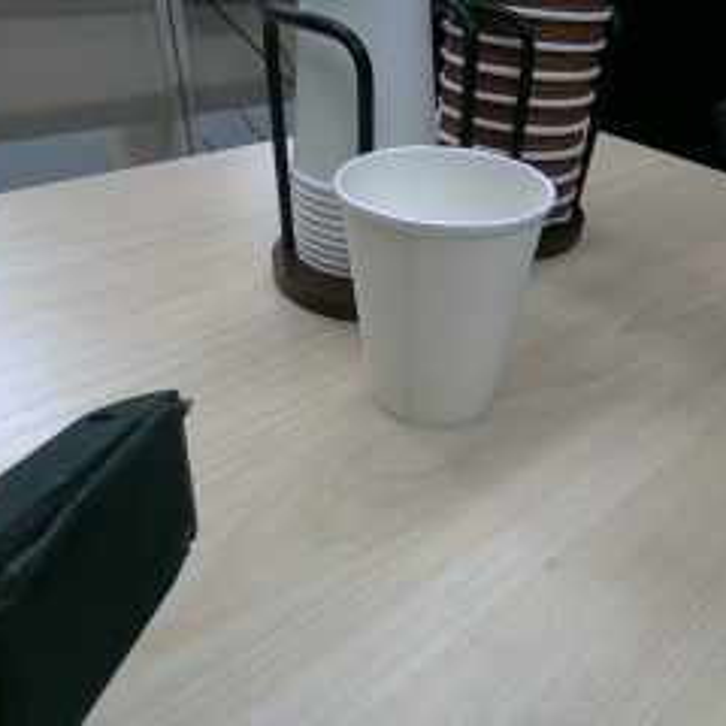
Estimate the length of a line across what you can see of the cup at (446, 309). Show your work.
Actual size: about 10.9 cm
Edge pixels: (446, 146), (446, 425)
Apparent size = 425 - 146 = 279 px
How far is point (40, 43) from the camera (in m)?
1.296
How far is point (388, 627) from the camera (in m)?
0.189
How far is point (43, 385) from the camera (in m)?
0.261
